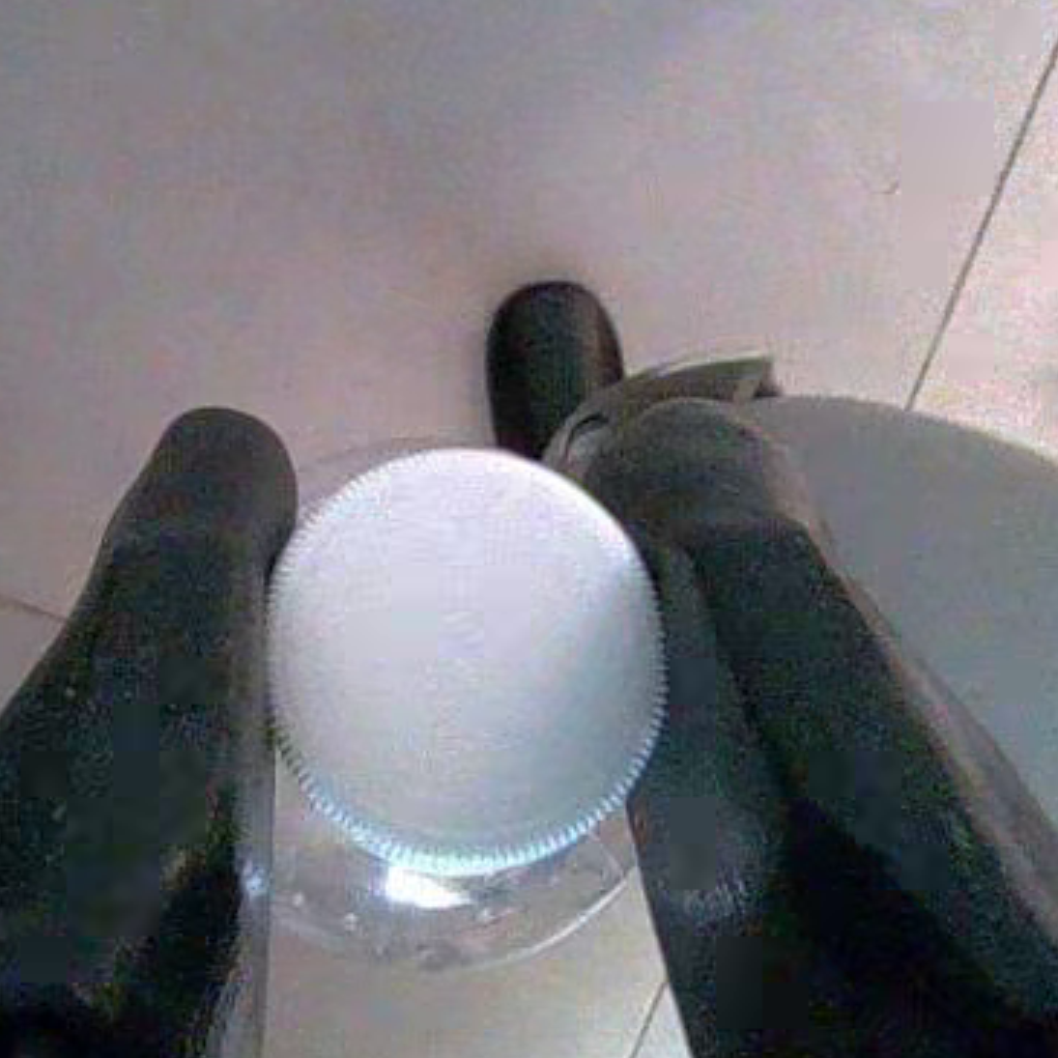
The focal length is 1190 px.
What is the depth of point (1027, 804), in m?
0.062
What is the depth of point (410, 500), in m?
0.083
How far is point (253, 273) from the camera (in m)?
0.623
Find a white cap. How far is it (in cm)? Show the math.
Position in the image: (465, 615)
Edges: (466, 450), (466, 873)
Size in the image = 873 - 450 = 423 px
Real size ≈ 2.8 cm
Distance from the camera = focal length * real size / size in the image = 1190 * 2.8 / 423 = 7.9 cm
